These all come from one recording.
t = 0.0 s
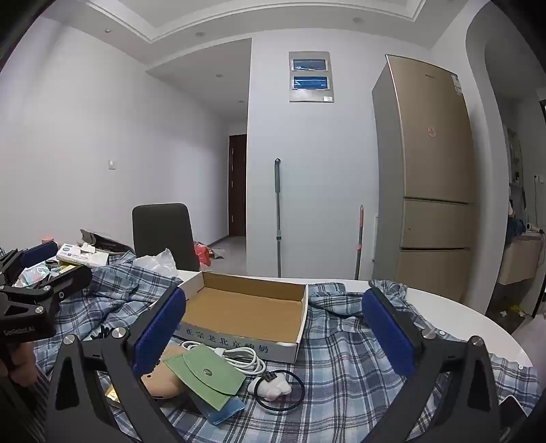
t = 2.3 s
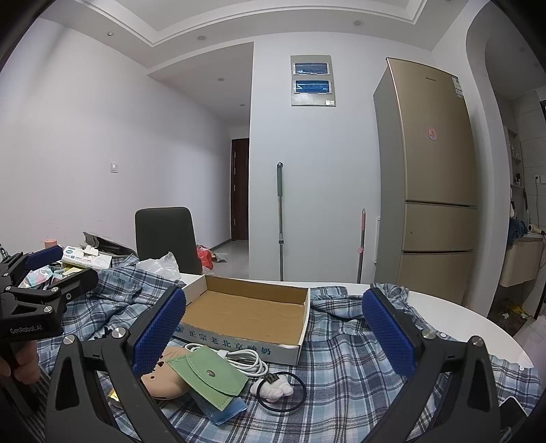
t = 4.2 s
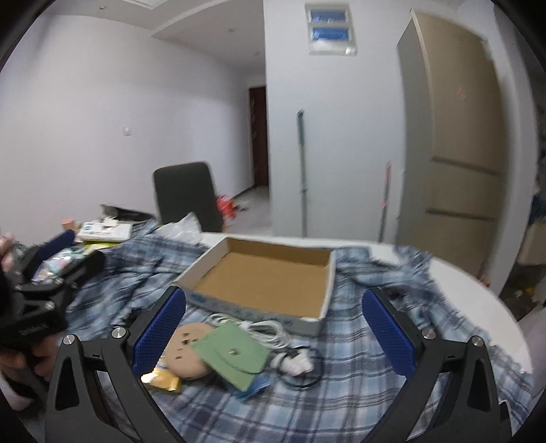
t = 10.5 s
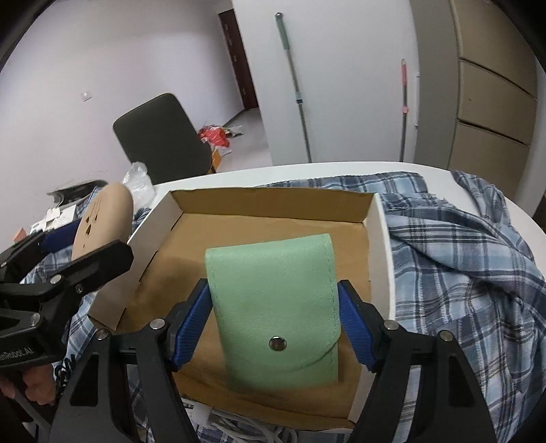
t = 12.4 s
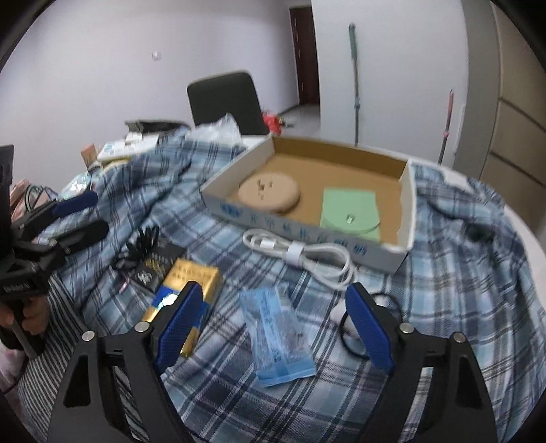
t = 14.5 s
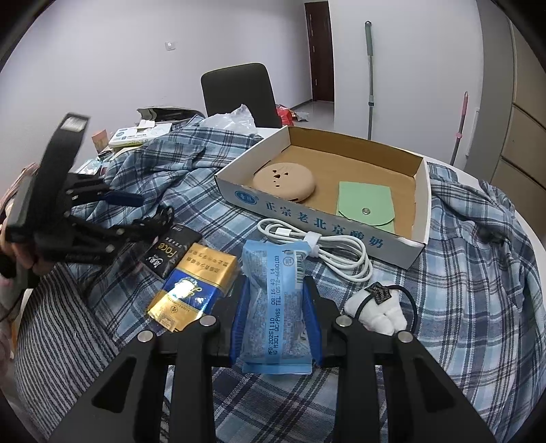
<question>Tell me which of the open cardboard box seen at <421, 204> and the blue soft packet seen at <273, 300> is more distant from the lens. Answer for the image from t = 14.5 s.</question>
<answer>The open cardboard box.</answer>
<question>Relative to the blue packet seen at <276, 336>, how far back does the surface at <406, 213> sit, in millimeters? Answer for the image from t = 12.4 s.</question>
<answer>77 millimetres.</answer>
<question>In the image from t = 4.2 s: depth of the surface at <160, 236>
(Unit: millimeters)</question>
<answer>453 millimetres.</answer>
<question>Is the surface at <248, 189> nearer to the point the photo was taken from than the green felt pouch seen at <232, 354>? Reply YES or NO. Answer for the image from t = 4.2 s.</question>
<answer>NO.</answer>
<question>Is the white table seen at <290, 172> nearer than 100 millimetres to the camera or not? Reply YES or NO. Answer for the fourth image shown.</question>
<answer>NO.</answer>
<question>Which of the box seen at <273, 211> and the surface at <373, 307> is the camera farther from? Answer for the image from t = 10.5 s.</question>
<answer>The box seen at <273, 211>.</answer>
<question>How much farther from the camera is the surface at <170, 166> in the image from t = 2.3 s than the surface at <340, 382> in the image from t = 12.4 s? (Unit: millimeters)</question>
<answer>2213 millimetres.</answer>
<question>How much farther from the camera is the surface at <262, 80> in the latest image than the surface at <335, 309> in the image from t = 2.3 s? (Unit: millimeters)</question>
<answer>502 millimetres.</answer>
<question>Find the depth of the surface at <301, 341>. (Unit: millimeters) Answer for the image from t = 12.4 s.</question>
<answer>128 millimetres.</answer>
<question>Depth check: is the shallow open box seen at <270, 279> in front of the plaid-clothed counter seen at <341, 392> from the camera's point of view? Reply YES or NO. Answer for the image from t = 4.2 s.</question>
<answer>NO.</answer>
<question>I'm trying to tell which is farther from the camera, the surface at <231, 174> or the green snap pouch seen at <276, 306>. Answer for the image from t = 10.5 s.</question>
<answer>The surface at <231, 174>.</answer>
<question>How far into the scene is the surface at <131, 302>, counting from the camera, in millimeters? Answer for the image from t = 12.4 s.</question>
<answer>183 millimetres.</answer>
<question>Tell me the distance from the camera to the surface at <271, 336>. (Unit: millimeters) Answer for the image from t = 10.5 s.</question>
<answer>101 millimetres.</answer>
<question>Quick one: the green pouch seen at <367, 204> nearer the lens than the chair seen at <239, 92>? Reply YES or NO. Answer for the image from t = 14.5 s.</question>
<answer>YES.</answer>
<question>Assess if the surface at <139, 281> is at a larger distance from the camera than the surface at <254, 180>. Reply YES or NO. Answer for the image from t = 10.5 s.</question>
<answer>NO.</answer>
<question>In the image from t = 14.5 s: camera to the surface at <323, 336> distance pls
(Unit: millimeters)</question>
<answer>71 millimetres.</answer>
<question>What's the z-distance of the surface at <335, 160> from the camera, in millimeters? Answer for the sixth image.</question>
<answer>313 millimetres.</answer>
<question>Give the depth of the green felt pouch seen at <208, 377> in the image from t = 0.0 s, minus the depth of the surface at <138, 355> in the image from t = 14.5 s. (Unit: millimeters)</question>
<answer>110 millimetres.</answer>
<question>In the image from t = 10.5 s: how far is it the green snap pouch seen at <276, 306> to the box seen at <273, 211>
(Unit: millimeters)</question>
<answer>131 millimetres.</answer>
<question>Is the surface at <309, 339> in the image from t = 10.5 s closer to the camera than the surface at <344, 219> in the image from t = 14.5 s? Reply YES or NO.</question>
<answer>YES.</answer>
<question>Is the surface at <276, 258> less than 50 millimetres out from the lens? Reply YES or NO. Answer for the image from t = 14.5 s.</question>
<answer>NO.</answer>
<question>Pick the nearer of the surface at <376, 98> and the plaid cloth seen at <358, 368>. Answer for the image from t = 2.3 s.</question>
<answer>The plaid cloth seen at <358, 368>.</answer>
